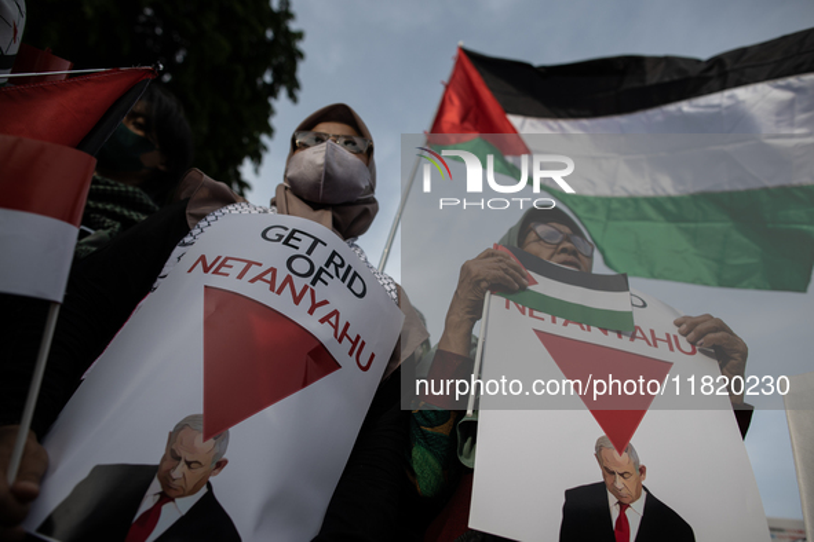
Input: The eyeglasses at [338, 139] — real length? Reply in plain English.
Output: I'd say 14 centimetres.
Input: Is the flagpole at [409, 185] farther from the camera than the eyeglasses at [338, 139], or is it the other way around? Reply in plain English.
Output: The flagpole is deeper.
